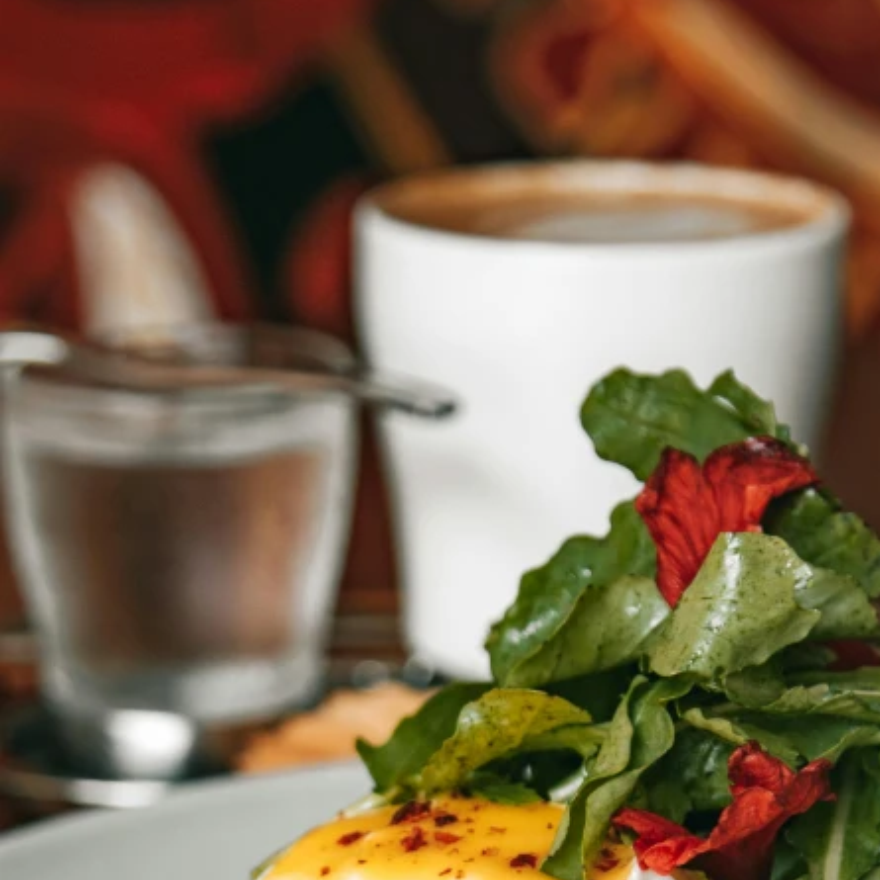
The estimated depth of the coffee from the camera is 26.5 inches.
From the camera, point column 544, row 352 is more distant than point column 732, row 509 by 7.9 inches.
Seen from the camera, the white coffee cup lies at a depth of 23.9 inches.
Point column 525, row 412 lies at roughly 24.3 inches from the camera.
